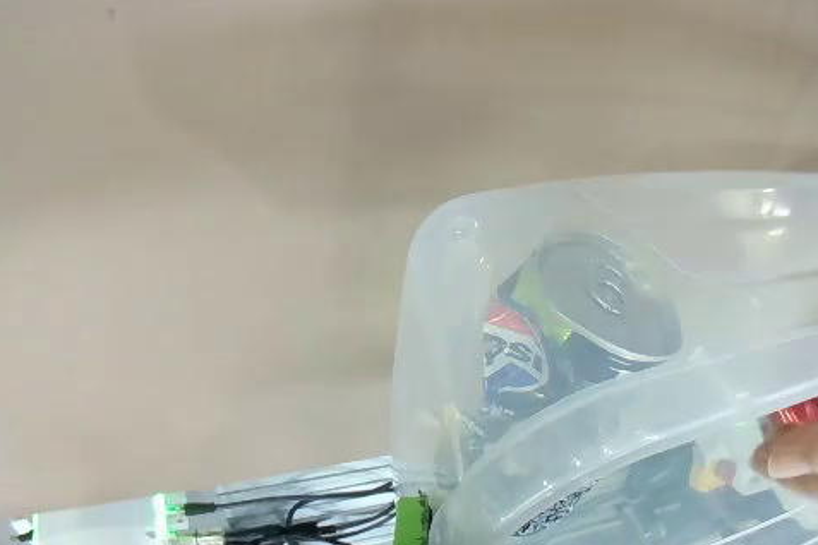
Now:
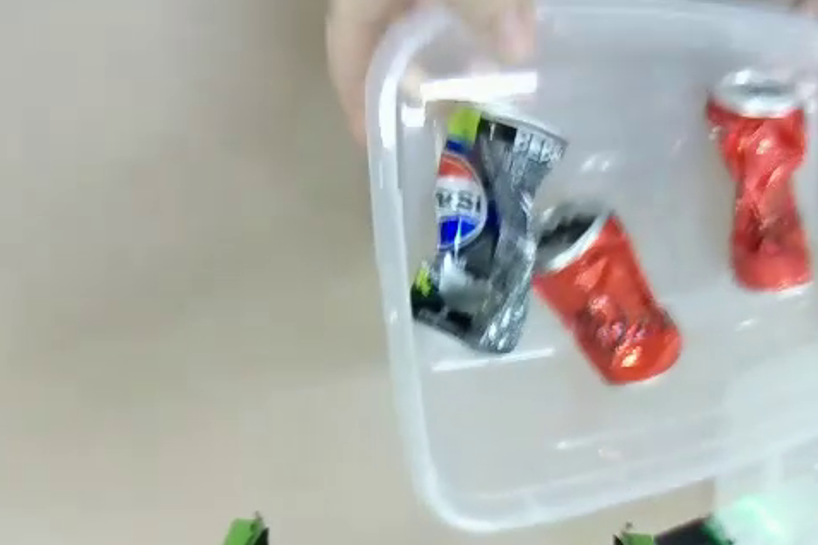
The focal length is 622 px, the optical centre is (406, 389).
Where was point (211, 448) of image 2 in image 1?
[113, 228]
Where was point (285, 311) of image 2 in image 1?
[254, 38]
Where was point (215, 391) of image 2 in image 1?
[127, 147]
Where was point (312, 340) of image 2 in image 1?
[286, 87]
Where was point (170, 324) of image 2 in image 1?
[74, 42]
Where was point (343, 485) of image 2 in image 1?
[291, 296]
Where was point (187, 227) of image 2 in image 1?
out of view
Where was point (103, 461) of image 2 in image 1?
out of view
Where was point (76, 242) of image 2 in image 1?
out of view
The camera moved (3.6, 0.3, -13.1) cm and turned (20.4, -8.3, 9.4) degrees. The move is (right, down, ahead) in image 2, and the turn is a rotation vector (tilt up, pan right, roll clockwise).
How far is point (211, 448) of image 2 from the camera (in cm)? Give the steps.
Same point in image 1: (113, 228)
Lens distortion: too large to triangulate
Depth ~ 42.4 cm
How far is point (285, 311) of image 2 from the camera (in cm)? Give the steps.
Same point in image 1: (254, 38)
Lens distortion: too large to triangulate
Depth ~ 39.6 cm
